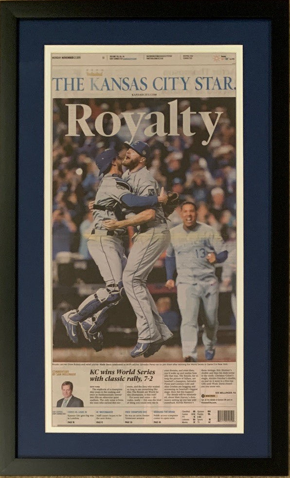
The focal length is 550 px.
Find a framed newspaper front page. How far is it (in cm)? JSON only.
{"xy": [152, 244], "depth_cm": 82.0}
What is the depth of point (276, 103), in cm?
81.9
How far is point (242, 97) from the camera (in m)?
0.821
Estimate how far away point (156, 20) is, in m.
0.818
